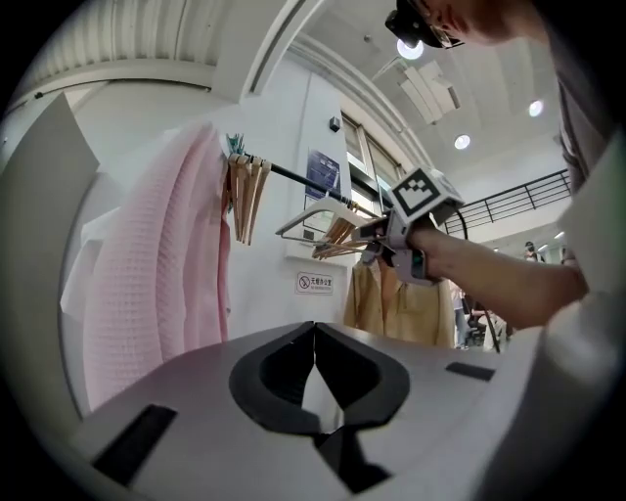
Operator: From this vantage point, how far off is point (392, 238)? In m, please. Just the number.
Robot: 0.195
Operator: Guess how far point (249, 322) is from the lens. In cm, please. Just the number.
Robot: 58.4
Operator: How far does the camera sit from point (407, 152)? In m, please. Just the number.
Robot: 2.936
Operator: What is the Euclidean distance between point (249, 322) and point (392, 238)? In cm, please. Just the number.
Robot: 64.7
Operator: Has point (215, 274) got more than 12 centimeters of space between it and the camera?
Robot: yes
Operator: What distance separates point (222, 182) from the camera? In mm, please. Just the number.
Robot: 255
